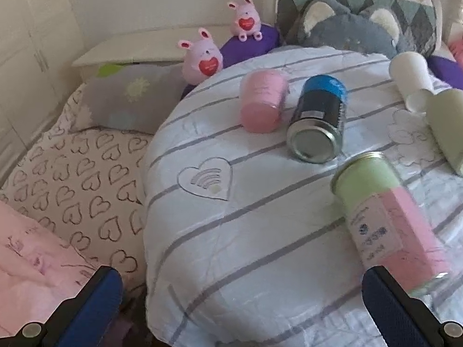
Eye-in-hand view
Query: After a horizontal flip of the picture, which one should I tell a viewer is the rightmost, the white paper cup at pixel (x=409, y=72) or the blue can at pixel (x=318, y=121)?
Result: The blue can
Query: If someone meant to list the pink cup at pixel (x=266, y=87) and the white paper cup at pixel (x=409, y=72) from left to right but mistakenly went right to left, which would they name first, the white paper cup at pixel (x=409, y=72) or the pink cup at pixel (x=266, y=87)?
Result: The white paper cup
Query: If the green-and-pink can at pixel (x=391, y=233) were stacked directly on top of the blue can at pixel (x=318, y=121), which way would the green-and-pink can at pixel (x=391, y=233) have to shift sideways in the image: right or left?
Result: Left
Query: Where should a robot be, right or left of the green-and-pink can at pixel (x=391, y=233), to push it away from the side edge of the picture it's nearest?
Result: Right
